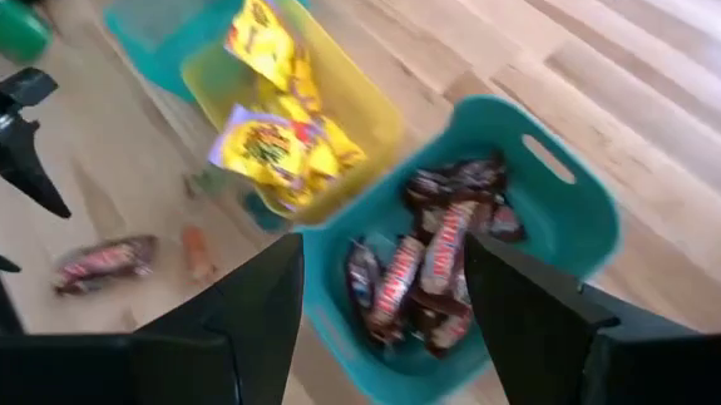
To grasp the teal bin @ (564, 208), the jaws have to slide right.
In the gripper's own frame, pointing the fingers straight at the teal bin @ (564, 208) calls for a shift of 0.152m right and 0.073m down.
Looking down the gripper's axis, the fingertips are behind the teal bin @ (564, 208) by 0.185m.
